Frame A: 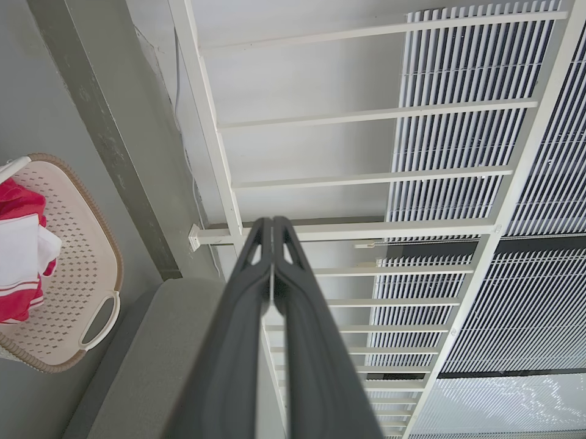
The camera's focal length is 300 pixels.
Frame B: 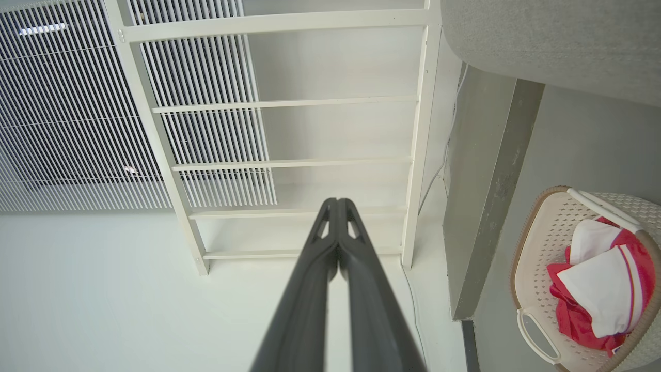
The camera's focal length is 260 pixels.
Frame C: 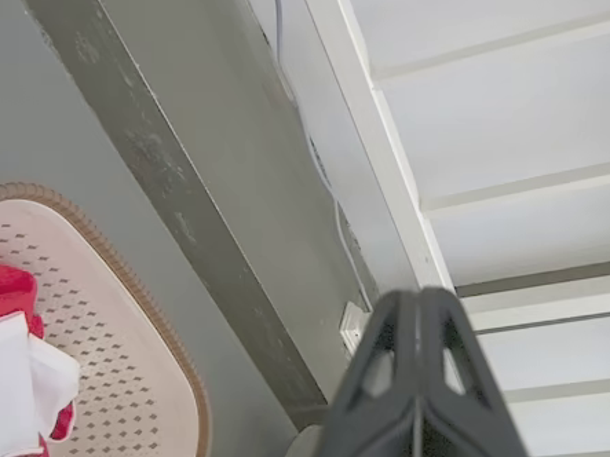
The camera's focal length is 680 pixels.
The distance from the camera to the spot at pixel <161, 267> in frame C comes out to 80.6 cm.
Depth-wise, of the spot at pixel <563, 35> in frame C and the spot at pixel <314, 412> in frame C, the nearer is the spot at pixel <563, 35> in frame C.
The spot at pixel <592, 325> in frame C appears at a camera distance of 116.3 cm.
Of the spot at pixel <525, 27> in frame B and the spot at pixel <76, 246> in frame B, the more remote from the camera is the spot at pixel <76, 246> in frame B.
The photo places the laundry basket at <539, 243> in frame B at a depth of 47.9 cm.
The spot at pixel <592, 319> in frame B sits 40.7 cm from the camera.
